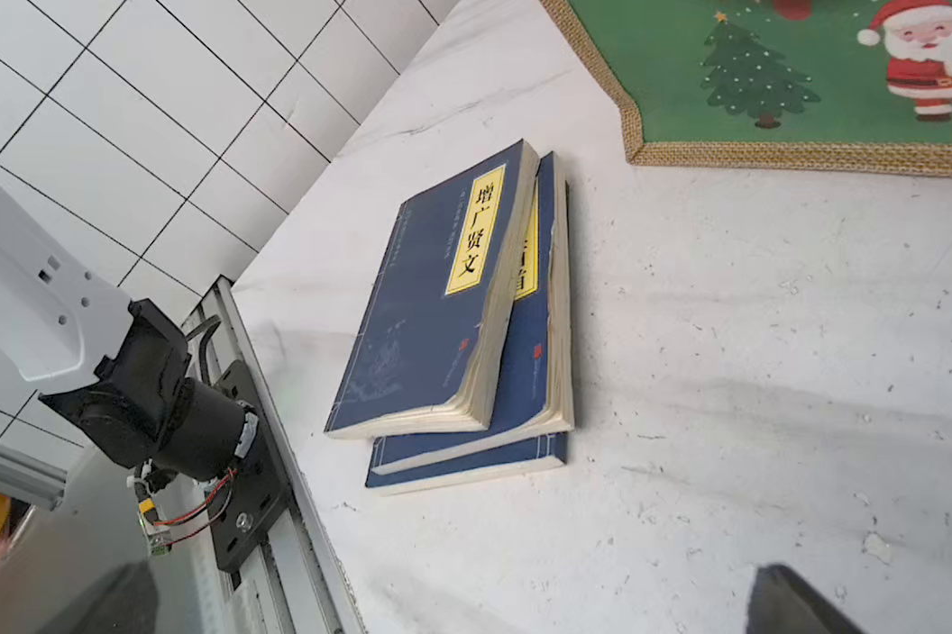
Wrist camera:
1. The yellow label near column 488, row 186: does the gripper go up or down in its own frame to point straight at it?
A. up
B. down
B
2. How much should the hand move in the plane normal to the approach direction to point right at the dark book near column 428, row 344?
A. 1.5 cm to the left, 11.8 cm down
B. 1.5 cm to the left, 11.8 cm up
A
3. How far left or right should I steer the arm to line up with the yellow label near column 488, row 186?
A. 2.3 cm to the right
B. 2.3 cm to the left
A
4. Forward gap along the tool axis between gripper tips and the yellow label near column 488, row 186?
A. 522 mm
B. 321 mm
B
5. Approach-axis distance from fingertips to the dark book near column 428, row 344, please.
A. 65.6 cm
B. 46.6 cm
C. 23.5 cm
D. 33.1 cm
C
